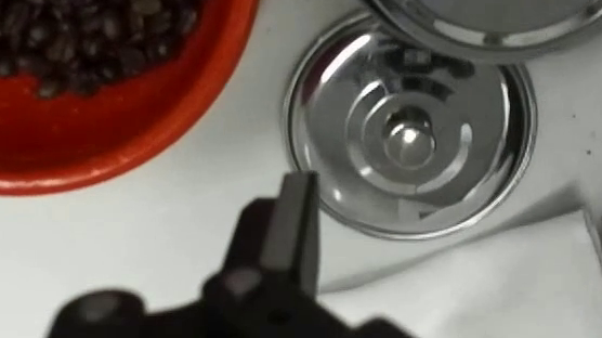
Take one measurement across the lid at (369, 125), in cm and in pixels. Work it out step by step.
True span ~ 8.9 cm
Opposite edges: (287, 98), (520, 175)
Span in the image = sqrt((520 - 287)**2 + (175 - 98)**2) = 245 px
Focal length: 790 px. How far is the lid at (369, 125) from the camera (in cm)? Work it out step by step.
Distance from the camera = focal length * true span / span in the image = 790 * 8.9 / 245 = 28.7 cm
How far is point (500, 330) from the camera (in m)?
0.280
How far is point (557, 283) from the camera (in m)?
0.274
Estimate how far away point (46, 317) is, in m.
0.320
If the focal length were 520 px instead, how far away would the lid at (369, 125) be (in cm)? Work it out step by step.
Distance from the camera = focal length * true span / span in the image = 520 * 8.9 / 245 = 18.9 cm
